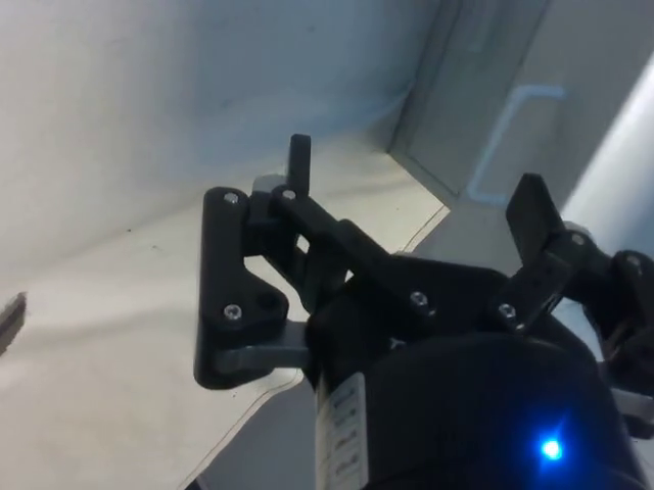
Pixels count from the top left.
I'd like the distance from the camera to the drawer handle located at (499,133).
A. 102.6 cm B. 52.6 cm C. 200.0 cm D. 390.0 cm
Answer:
B
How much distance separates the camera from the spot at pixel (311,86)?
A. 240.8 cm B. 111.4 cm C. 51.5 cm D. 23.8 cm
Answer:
C
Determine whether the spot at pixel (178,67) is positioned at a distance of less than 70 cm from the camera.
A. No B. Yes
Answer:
B
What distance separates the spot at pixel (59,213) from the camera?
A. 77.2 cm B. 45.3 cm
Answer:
B
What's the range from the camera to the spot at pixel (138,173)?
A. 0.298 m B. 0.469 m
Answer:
B
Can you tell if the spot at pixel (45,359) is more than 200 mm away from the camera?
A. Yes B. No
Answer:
A
